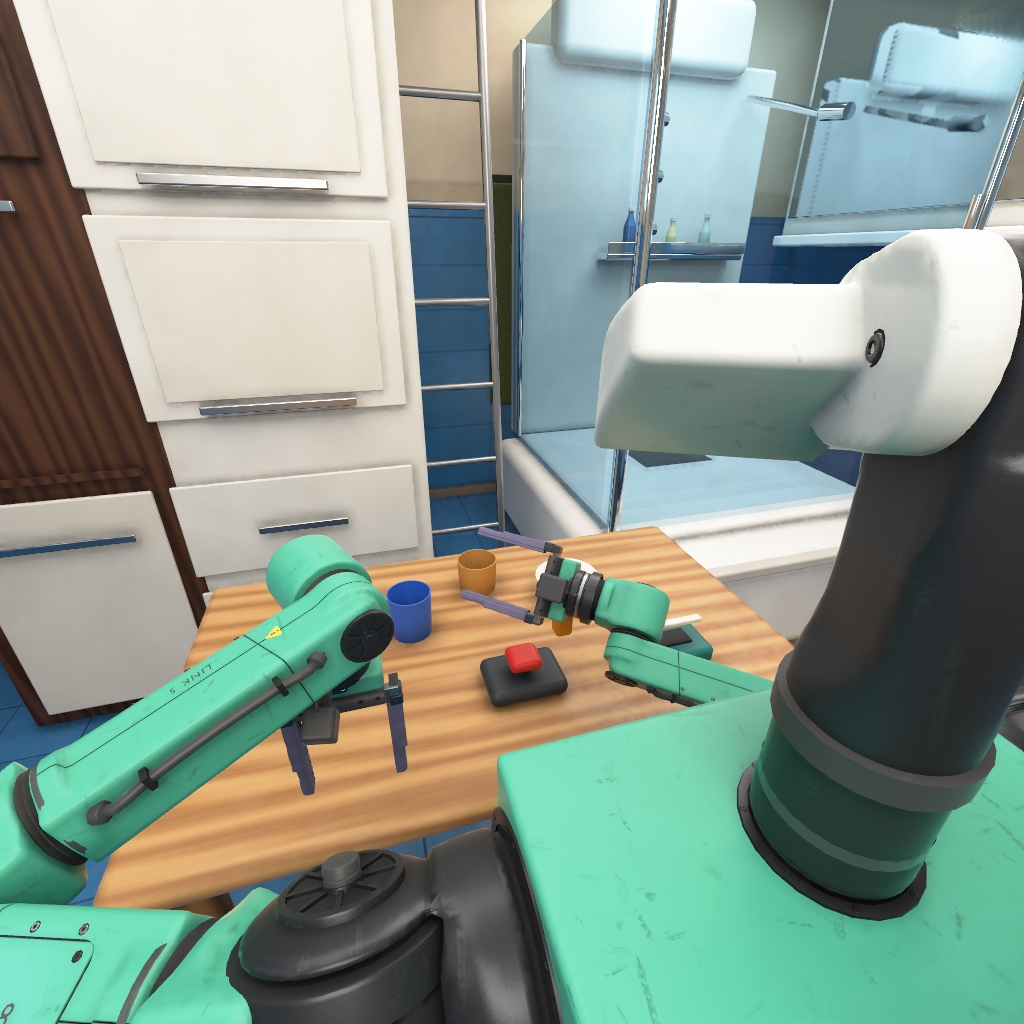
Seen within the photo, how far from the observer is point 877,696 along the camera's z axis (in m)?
0.157

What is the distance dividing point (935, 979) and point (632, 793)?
0.358ft

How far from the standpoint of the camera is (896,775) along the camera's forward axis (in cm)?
16.0

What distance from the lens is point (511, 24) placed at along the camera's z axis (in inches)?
94.84

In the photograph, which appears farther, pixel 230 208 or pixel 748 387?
pixel 230 208

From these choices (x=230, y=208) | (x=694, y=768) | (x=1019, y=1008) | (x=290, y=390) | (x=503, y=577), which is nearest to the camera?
(x=1019, y=1008)

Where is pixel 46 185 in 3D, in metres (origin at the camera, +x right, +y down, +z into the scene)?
(-1.016, -0.713, 1.131)

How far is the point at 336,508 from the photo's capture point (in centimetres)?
161.9

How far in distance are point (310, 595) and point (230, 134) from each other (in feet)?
4.255

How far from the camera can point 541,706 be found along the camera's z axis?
0.759 m

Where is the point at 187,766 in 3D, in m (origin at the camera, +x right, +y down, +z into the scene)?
(-0.196, 0.154, 0.313)

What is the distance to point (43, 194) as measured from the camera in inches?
44.71

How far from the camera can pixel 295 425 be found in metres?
1.495

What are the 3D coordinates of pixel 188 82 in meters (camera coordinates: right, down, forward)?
(-0.693, -0.920, 1.110)

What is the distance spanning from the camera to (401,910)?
20.4cm

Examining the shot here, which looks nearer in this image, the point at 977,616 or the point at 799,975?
the point at 977,616

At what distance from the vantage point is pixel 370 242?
1337 mm

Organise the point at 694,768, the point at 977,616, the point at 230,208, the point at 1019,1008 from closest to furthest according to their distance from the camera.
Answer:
the point at 977,616 < the point at 1019,1008 < the point at 694,768 < the point at 230,208

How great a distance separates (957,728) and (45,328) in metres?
1.724

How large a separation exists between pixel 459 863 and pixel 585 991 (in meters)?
0.071

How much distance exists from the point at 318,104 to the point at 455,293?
64.76 inches

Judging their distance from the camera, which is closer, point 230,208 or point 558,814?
point 558,814

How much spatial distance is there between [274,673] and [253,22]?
1.431 metres
